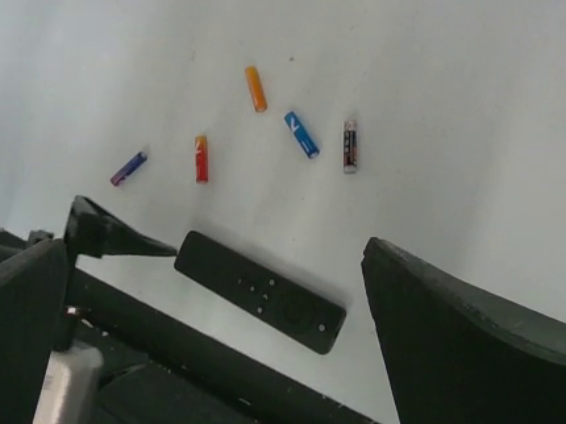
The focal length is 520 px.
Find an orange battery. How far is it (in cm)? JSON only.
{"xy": [254, 82], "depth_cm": 45.0}
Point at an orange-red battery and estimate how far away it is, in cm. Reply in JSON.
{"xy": [202, 145], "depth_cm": 46.7}
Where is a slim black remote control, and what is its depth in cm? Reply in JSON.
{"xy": [262, 292], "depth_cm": 40.2}
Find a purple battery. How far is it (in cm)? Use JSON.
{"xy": [140, 158], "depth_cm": 49.8}
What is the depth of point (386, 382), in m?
0.357
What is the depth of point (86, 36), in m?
0.582
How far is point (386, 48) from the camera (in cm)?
40.5
